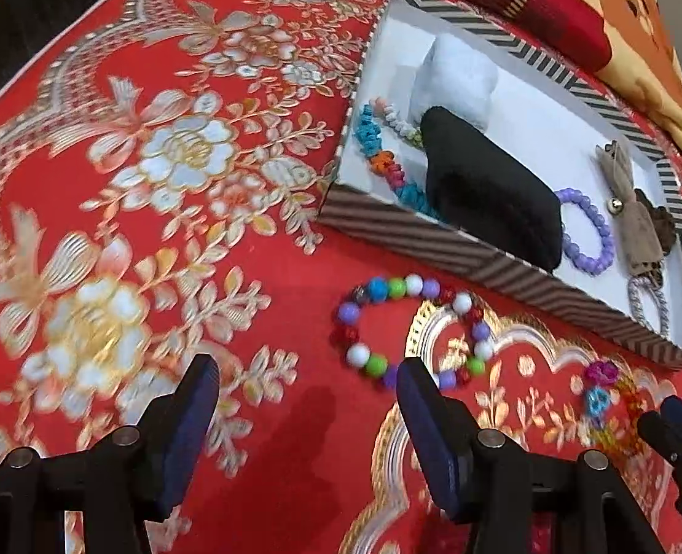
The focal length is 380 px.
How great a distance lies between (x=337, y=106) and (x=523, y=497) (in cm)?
21.5

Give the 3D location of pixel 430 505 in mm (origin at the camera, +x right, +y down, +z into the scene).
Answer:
(44, 105, 150)

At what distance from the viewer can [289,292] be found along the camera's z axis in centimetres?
16.7

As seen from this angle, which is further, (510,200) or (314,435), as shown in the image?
(510,200)

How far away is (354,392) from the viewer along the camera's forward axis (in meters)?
0.159

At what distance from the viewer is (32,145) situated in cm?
15.6

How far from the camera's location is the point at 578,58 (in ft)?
1.120

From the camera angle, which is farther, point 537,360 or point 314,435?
point 537,360

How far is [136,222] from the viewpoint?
0.521ft

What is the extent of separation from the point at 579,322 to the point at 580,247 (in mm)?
61

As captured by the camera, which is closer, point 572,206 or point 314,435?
point 314,435

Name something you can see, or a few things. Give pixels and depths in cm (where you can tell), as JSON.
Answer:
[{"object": "striped box", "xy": [496, 266], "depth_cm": 16.7}, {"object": "purple bead bracelet", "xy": [588, 232]}, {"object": "multicolour bead bracelet", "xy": [413, 330]}]

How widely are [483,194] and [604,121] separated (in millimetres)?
259

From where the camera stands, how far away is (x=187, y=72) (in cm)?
19.8

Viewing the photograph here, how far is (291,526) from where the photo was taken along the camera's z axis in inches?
5.24

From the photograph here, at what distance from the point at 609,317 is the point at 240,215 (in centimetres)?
20.7

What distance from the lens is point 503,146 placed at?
0.237 m

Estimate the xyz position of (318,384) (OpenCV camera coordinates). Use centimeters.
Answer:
(-0.9, 4.6, 15.7)
